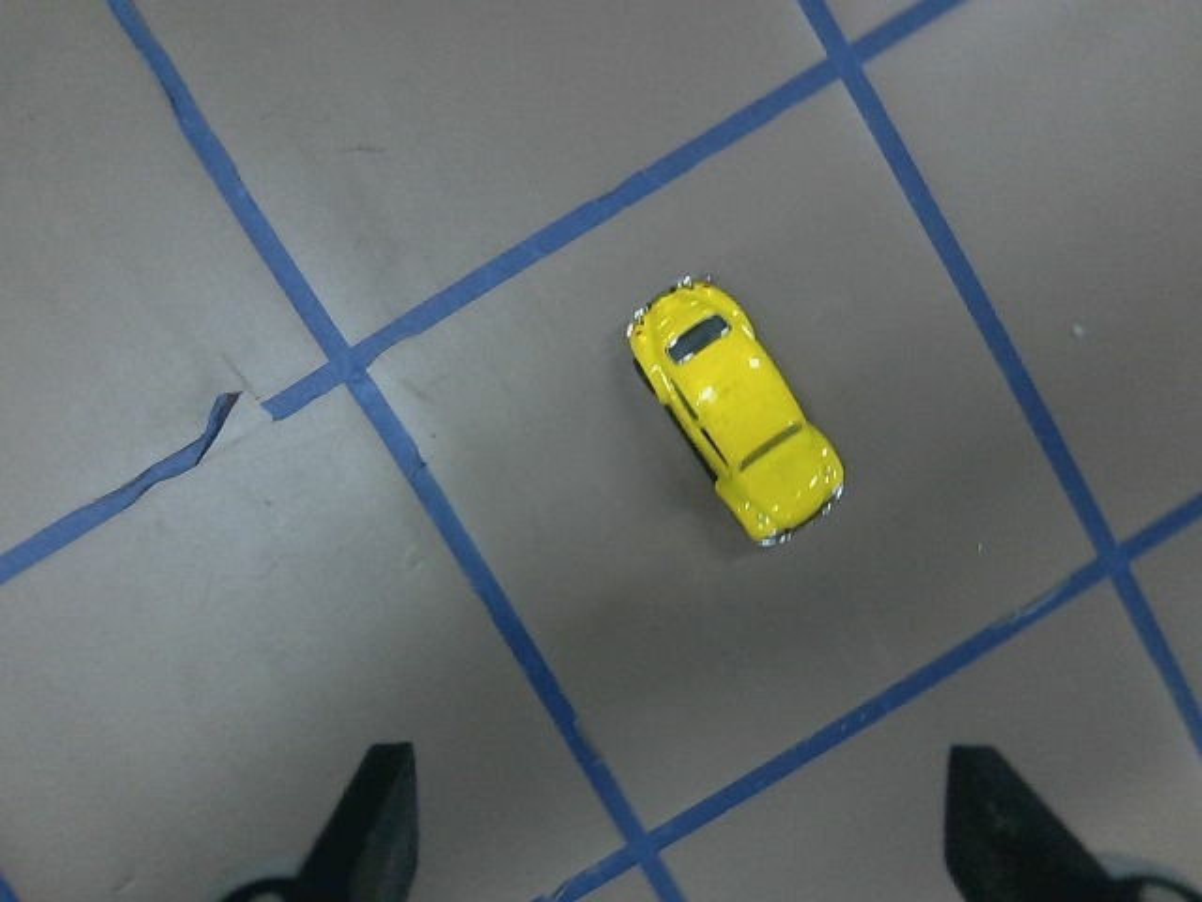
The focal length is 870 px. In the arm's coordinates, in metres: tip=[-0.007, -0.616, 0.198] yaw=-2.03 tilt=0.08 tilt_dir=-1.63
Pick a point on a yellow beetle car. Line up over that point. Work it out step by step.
Yellow beetle car: at (774, 468)
Where the gripper would land: (598, 556)
Error right in the picture ≈ 0.066 m
Error up in the picture ≈ 0.038 m
Picture right, in the arm's axes = (cos(yaw), sin(yaw)) = (cos(-2.03), sin(-2.03)) = (-0.443, -0.896)
Picture up, in the arm's axes = (-sin(yaw), cos(yaw)) = (0.896, -0.443)
Move = error right × picture right + error up × picture up = 0.066 × (-0.443, -0.896) + 0.038 × (0.896, -0.443) = (0.005, -0.076) m
Target = tip + move = (-0.007, -0.616) + (0.005, -0.076) = (-0.002, -0.692) m
Distance to move = √(0.005² + (-0.076)²) = 0.076 m
Lined up already (within 0.02 m)? 0.076 ≥ 0.02, so no
